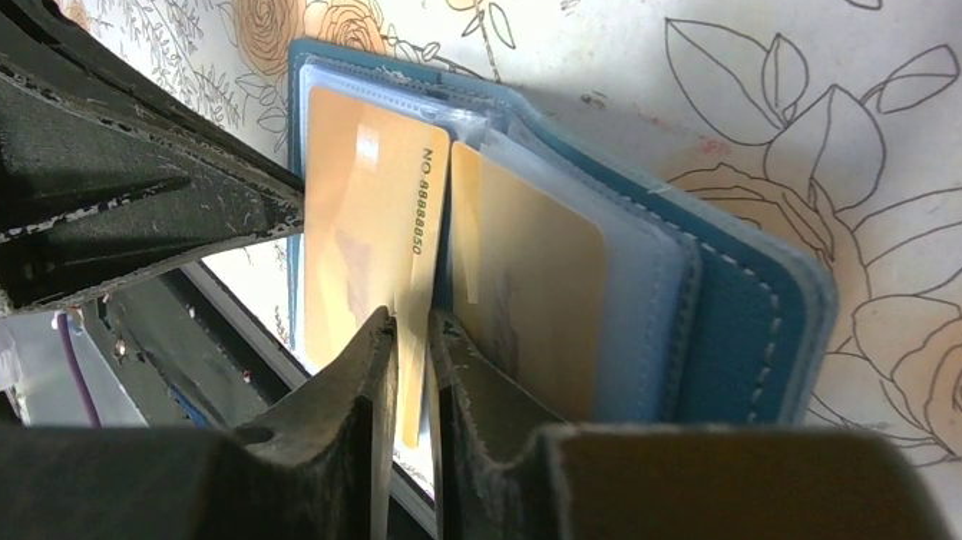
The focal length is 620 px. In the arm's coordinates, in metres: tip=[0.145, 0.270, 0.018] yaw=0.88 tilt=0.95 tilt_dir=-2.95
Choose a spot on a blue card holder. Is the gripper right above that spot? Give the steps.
Blue card holder: pixel (740, 357)
Spot straight below the gripper: (416, 316)
Error right in the image ~ 0.075 m
Error up in the image ~ 0.023 m, ignoring height (the point only appears below the landing spot because of the viewpoint)
Image right, in the arm's axes = (cos(yaw), sin(yaw)) = (cos(0.88), sin(0.88)) = (0.637, 0.771)
Image up, in the arm's axes = (-sin(yaw), cos(yaw)) = (-0.771, 0.637)
Move = error right * image right + error up * image up = 0.075 * (0.637, 0.771) + 0.023 * (-0.771, 0.637) = (0.030, 0.072) m
Target = tip + move = (0.145, 0.270) + (0.030, 0.072) = (0.175, 0.342) m
Length of the move = sqrt(0.030**2 + 0.072**2) = 0.078 m
Lined up (within 0.02 m)? 0.078 >= 0.02, so no
